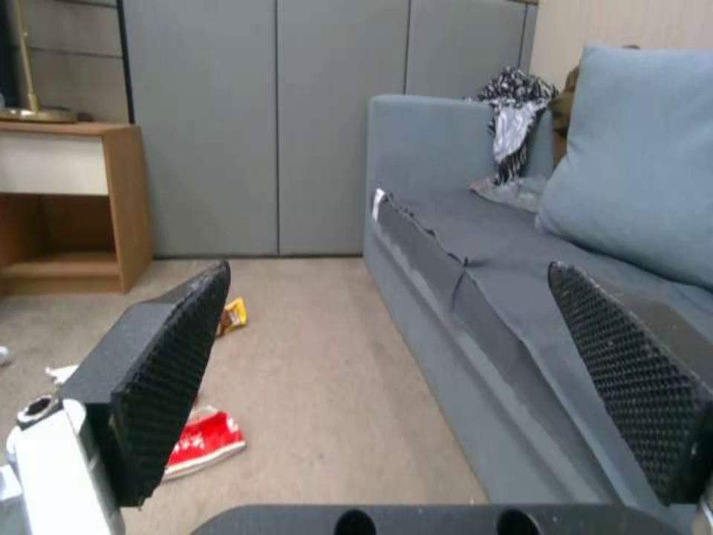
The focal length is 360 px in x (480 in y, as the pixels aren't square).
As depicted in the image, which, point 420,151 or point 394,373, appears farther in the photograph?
point 420,151

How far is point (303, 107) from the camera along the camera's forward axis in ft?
4.79

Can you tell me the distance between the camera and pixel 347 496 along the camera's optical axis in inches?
25.25

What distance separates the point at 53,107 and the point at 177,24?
0.47 meters

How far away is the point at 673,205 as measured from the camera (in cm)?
77.7

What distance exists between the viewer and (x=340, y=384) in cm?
89.5

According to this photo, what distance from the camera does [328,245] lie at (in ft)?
5.32

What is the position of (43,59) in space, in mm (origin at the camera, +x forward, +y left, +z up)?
(1242, 1083, 536)

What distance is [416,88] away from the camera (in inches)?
61.05

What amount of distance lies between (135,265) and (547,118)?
1.55 meters

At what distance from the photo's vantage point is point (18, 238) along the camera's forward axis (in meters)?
1.20

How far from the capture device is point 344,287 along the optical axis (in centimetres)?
136.6

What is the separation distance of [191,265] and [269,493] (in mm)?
1038

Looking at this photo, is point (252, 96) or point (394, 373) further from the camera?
point (252, 96)

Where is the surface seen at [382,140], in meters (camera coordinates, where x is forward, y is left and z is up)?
(1.413, -0.090, 0.368)

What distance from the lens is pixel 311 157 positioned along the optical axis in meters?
1.51

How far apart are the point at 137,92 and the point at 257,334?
0.86m

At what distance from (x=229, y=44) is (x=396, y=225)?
0.84 m

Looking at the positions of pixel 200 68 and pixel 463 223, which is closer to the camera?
pixel 463 223

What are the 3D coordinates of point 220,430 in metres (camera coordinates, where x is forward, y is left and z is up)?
(0.722, 0.276, -0.243)

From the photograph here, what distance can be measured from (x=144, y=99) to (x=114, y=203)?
0.36 m
